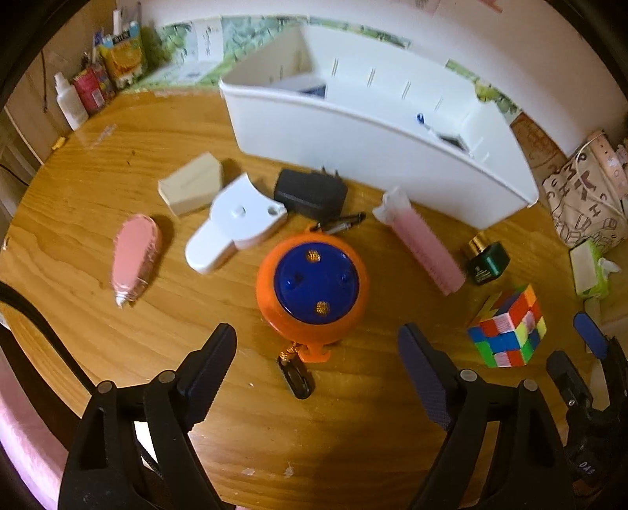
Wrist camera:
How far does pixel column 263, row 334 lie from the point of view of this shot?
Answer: Approx. 16.7 cm.
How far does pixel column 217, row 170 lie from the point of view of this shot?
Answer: Approx. 18.3 cm.
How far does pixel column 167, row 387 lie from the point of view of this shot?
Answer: Approx. 6.2 cm.
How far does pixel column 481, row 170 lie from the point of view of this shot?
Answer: Approx. 15.0 cm.
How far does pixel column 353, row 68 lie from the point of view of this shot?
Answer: Approx. 28.1 cm.
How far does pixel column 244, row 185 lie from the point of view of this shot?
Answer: Approx. 18.5 cm.
